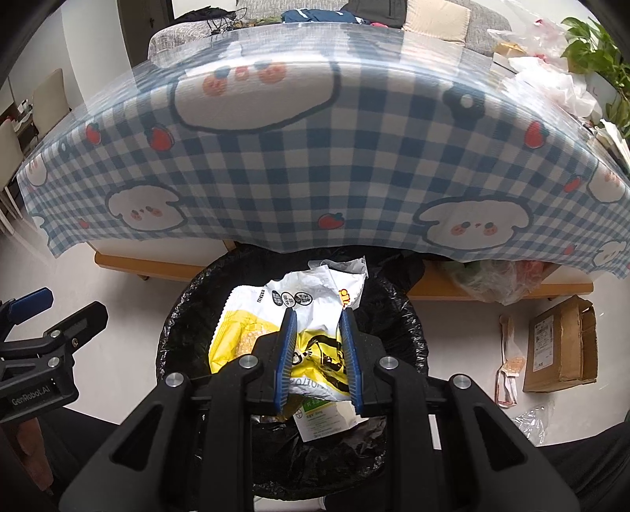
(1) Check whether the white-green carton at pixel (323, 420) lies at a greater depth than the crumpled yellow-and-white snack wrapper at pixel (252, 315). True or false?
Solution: True
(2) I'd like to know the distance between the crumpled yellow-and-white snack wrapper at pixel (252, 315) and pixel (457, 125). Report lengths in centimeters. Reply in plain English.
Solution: From the crumpled yellow-and-white snack wrapper at pixel (252, 315) to pixel (457, 125) it is 16.5 cm.
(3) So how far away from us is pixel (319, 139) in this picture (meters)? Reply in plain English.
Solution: From the lens, pixel (319, 139) is about 0.139 m away.
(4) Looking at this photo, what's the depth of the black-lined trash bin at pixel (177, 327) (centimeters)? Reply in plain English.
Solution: The distance between the lens and the black-lined trash bin at pixel (177, 327) is 23.0 cm.
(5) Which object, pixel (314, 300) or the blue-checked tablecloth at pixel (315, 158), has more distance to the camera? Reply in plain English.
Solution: Comparing the blue-checked tablecloth at pixel (315, 158) and pixel (314, 300), the more distant object is the blue-checked tablecloth at pixel (315, 158).
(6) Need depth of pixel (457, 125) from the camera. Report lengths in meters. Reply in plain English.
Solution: The distance from the camera to pixel (457, 125) is 0.115 m.
